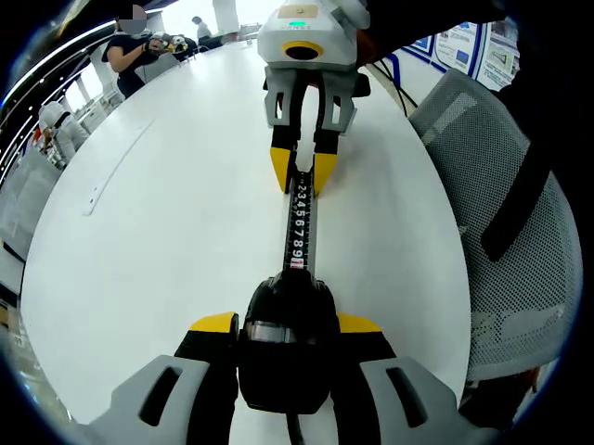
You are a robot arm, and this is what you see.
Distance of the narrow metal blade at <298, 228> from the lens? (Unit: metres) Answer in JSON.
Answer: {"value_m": 0.192}
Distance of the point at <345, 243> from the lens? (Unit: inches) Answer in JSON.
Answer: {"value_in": 7.3}
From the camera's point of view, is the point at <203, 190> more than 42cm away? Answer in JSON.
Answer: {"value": false}
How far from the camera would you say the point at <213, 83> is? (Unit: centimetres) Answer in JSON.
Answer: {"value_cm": 43.1}
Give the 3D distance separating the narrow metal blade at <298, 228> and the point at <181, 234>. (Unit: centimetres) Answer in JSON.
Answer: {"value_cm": 13.0}
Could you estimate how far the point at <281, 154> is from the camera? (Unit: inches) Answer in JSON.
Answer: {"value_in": 7.4}
